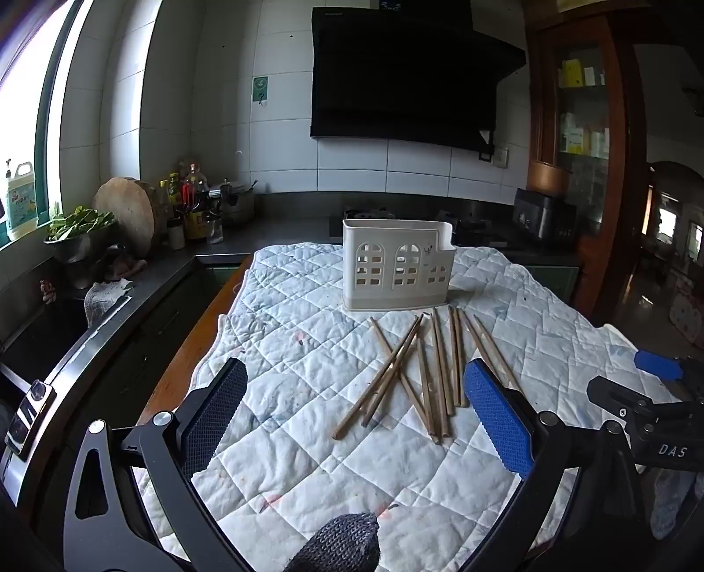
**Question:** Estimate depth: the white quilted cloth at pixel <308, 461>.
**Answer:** 21 cm

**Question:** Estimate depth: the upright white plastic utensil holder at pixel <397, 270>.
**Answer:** 44 cm

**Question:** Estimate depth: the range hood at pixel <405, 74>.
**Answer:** 92 cm

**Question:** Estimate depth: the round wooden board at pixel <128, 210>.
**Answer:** 62 cm

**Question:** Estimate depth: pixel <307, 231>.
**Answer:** 101 cm

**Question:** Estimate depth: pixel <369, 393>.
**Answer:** 29 cm

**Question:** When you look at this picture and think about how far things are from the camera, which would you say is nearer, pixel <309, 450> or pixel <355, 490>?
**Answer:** pixel <355, 490>

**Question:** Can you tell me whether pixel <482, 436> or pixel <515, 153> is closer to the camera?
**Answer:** pixel <482, 436>

